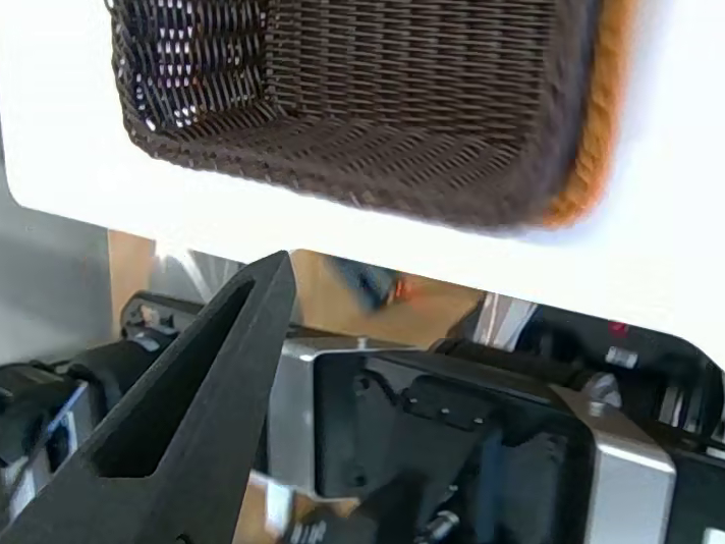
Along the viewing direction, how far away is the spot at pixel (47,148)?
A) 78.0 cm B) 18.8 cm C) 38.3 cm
A
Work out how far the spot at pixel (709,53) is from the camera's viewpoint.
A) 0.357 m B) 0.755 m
A
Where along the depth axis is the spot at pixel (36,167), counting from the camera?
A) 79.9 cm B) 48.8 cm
A
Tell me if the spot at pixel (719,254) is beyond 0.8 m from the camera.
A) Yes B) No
B
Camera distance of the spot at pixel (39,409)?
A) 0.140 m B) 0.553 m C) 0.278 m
B
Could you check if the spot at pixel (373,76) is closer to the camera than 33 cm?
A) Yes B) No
B
